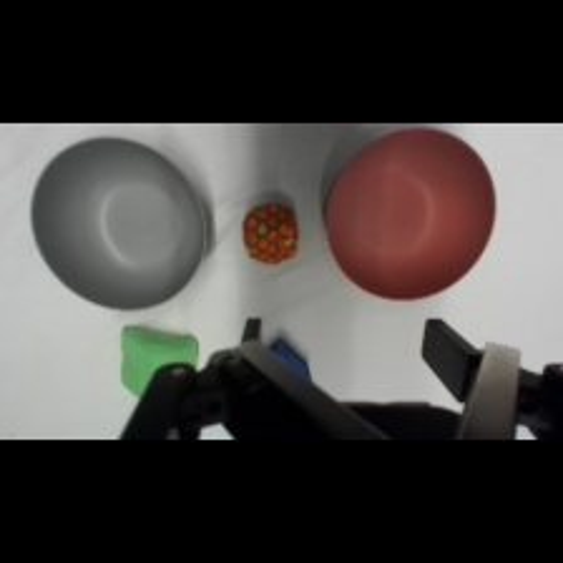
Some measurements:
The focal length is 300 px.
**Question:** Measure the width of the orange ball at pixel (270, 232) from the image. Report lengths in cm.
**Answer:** 5.9 cm.

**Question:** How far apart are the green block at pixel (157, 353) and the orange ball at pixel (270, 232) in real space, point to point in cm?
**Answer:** 19.9 cm.

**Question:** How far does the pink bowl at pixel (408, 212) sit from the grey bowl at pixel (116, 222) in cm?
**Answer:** 34.9 cm.

